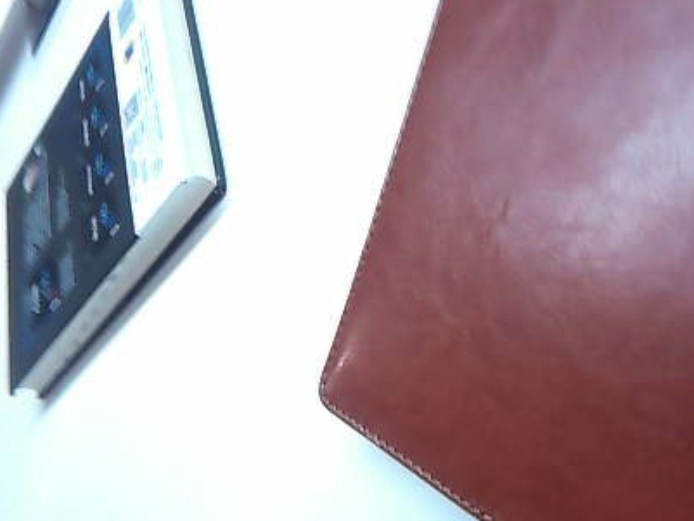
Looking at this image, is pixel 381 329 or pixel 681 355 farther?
pixel 381 329

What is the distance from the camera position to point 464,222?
0.228 meters

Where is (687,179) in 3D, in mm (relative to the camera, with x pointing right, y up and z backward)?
(76, 18, -178)

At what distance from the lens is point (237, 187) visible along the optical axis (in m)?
0.378

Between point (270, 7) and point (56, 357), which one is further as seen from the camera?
point (56, 357)

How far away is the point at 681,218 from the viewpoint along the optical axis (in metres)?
0.177

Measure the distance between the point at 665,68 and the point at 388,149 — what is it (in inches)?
4.87

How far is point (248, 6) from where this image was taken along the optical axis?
0.399 m

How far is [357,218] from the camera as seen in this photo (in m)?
0.302

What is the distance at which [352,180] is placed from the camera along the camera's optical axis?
30.9cm

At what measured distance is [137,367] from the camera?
0.429 metres

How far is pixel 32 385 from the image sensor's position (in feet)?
1.683

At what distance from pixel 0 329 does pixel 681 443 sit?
0.577 meters

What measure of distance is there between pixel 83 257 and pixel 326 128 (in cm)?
19.7

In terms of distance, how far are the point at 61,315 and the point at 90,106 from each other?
13.0 cm

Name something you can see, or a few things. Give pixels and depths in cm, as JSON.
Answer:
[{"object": "black book", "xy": [113, 165], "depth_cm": 44.2}]

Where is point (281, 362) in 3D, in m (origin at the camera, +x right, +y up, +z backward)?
(-0.027, -0.042, -0.325)

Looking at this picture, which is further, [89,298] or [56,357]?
[56,357]
